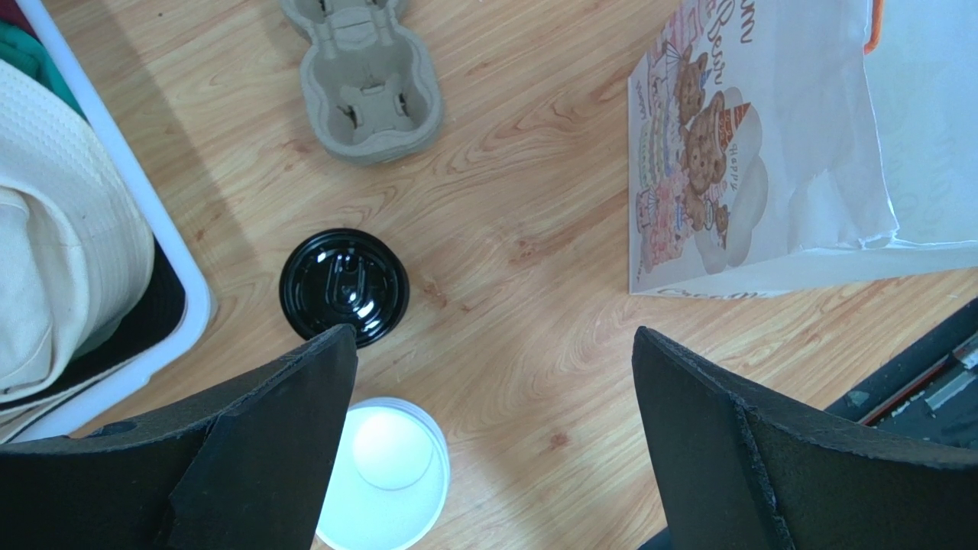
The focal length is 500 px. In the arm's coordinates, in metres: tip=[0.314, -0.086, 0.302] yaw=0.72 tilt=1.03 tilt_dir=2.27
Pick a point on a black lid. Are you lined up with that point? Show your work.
Black lid: at (344, 276)
Where the gripper would land, going straight down: (479, 351)
Error right in the picture ≈ -0.101 m
Error up in the picture ≈ 0.052 m
Picture right, in the arm's axes = (cos(yaw), sin(yaw)) = (cos(0.72), sin(0.72)) = (0.752, 0.659)
Picture up, in the arm's axes = (-sin(yaw), cos(yaw)) = (-0.659, 0.752)
Move = error right × picture right + error up × picture up = -0.101 × (0.752, 0.659) + 0.052 × (-0.659, 0.752) = (-0.110, -0.027) m
Target = tip + move = (0.314, -0.086) + (-0.110, -0.027) = (0.204, -0.113) m
Length of the move = √((-0.110)² + (-0.027)²) = 0.113 m
Lined up (within 0.02 m)? 0.113 ≥ 0.02, so no
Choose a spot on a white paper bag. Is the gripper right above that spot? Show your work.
White paper bag: at (775, 211)
Where the gripper would land, going straight down: (479, 351)
Error right in the picture ≈ 0.131 m
Error up in the picture ≈ 0.062 m
Picture right, in the arm's axes = (cos(yaw), sin(yaw)) = (cos(0.72), sin(0.72)) = (0.752, 0.659)
Picture up, in the arm's axes = (-sin(yaw), cos(yaw)) = (-0.659, 0.752)
Move = error right × picture right + error up × picture up = 0.131 × (0.752, 0.659) + 0.062 × (-0.659, 0.752) = (0.058, 0.133) m
Target = tip + move = (0.314, -0.086) + (0.058, 0.133) = (0.372, 0.047) m
Length of the move = √(0.058² + 0.133²) = 0.145 m
Lined up (within 0.02 m)? 0.145 ≥ 0.02, so no
